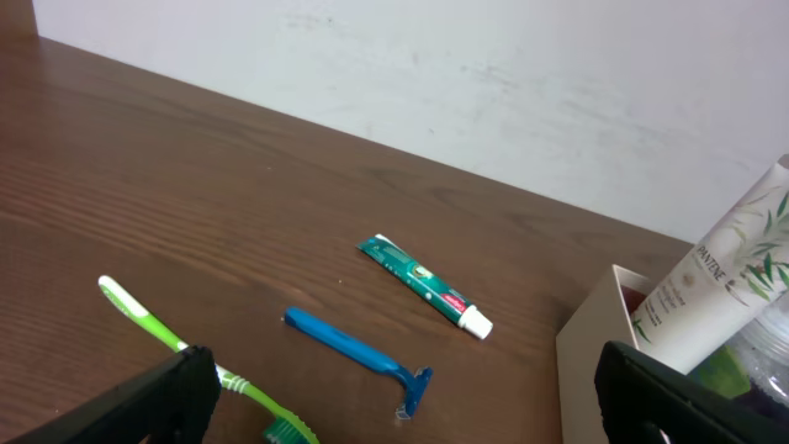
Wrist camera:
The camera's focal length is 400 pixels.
> left or right for the toothbrush near 291,424
Reply in plain English.
Left, I think.
> How far must the arm move sideways so the gripper is aligned with the Pantene tube near 727,279? Give it in millimetres. No need to be exact. Reply in plain English.
Roughly 197 millimeters right for the Pantene tube near 727,279.
> How far must you still advance to be level with the Pantene tube near 727,279? Give it in millimetres. No need to be exact. Reply in plain English.
Roughly 126 millimeters.
> Along the gripper's pointing direction, would the toothbrush near 291,424 lie beyond a 120 millimeters advance? Yes or no?
no
